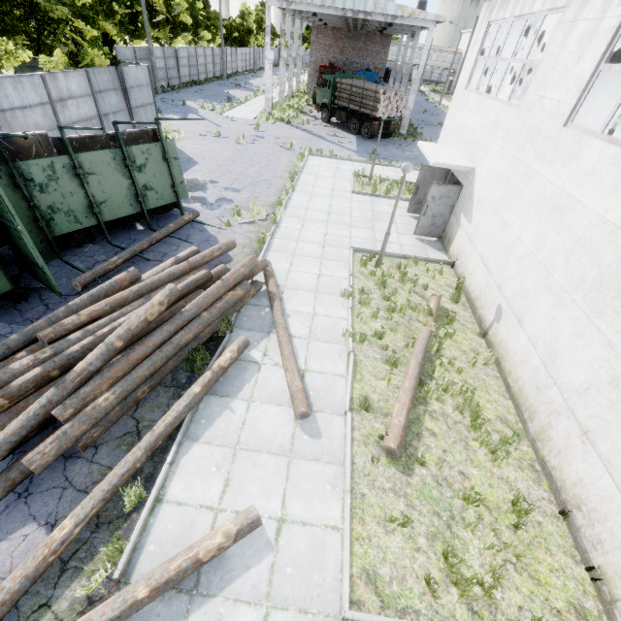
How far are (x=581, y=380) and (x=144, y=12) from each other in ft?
137

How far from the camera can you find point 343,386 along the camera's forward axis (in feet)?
22.8

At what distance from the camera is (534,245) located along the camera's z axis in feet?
23.5

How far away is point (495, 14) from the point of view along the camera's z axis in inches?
435

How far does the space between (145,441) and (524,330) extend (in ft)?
26.4

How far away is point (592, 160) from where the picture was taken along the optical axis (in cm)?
588

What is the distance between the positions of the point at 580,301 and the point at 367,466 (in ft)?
16.1

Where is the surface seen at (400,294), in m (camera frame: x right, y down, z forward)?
(2.85, -0.51, 9.84)

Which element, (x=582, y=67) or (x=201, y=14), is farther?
(x=201, y=14)

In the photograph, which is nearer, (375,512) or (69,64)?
(375,512)

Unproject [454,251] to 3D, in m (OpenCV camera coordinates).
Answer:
(5.32, -2.17, 11.47)

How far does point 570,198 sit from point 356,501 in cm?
716

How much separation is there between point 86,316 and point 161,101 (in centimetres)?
3164

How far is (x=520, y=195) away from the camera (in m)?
7.96

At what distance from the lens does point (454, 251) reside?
1147cm

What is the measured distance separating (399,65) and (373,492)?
4530cm

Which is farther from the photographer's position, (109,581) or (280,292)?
(280,292)

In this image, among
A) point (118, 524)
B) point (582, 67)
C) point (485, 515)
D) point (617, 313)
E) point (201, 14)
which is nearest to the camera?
point (118, 524)

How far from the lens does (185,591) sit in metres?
4.17

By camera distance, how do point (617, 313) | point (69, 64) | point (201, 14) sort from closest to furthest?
point (617, 313) < point (69, 64) < point (201, 14)

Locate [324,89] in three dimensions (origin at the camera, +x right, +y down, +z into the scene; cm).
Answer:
(129, -2021, 2842)

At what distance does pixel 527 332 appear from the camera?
695 centimetres

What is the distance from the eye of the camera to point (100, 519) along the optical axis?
184 inches
